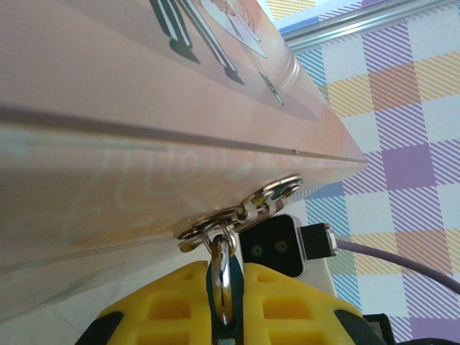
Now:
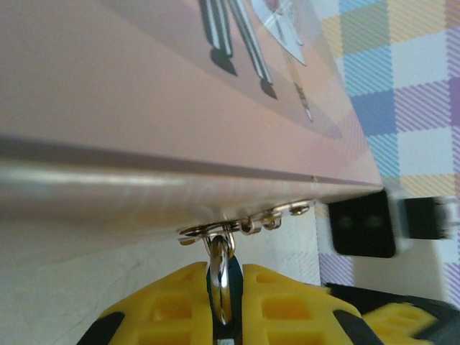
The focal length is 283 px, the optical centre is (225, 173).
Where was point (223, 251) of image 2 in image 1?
moved
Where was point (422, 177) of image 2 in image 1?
[369, 235]
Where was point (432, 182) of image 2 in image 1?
[377, 241]
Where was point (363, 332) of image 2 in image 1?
on the gripper
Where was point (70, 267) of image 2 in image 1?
out of view
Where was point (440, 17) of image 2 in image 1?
[368, 102]
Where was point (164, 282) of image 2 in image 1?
on the gripper
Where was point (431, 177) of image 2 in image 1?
[376, 235]
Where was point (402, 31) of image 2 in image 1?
[341, 110]
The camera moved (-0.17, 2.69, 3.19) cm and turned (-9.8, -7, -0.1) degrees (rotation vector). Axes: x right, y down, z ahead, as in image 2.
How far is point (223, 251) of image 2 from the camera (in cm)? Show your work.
Match in image 1: it moved, so can't triangulate
Estimated depth ~ 7.6 cm
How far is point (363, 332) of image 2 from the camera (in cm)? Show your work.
Match in image 1: it moves with the camera, so can't triangulate
Estimated depth ~ 5.5 cm
